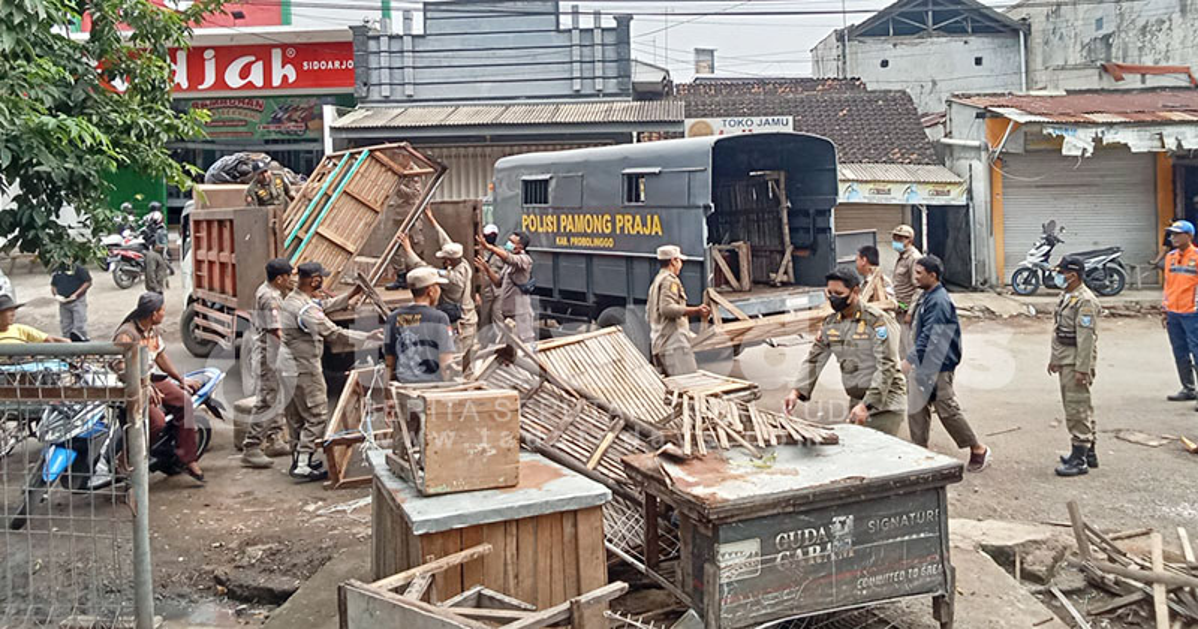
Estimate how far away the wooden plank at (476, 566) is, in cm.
381.1
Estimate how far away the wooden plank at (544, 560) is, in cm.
395.7
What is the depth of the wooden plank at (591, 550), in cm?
404.7
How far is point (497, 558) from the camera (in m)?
3.865
